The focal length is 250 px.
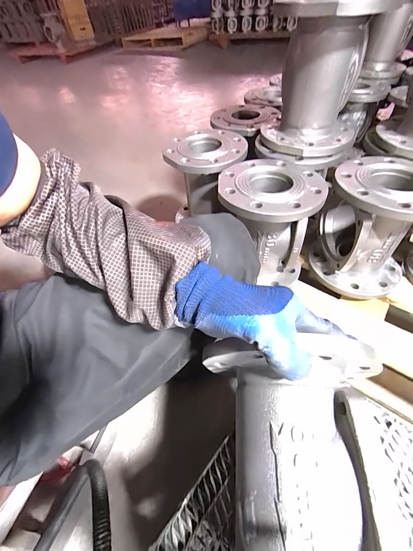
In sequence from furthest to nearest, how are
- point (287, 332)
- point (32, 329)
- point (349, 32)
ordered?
1. point (349, 32)
2. point (32, 329)
3. point (287, 332)

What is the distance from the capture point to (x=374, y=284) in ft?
1.73

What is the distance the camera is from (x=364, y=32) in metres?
0.40

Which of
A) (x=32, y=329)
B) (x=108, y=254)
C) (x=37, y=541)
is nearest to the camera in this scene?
(x=108, y=254)

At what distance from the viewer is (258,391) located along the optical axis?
0.26 m

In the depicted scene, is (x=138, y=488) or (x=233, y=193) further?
(x=138, y=488)

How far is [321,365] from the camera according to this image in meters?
0.25

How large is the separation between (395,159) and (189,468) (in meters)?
0.73

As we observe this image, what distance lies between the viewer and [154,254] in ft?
0.72

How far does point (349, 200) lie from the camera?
403mm

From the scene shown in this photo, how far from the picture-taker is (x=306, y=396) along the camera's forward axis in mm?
238

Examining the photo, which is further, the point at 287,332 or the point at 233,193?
the point at 233,193

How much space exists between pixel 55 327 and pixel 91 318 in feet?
0.14

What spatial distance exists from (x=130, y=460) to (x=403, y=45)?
4.867 feet

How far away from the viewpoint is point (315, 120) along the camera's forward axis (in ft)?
1.55

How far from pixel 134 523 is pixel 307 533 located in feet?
1.46

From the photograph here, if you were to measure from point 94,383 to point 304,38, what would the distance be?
0.60 meters

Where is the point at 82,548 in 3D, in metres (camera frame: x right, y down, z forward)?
(-0.222, 0.488, 0.459)

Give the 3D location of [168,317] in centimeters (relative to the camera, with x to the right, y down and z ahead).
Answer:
(-3.5, 3.8, 22.8)

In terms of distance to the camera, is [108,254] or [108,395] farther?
[108,395]

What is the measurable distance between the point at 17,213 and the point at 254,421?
291mm

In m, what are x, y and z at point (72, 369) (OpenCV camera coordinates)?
(-0.153, 0.106, 0.285)

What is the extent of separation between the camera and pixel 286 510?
0.661 ft
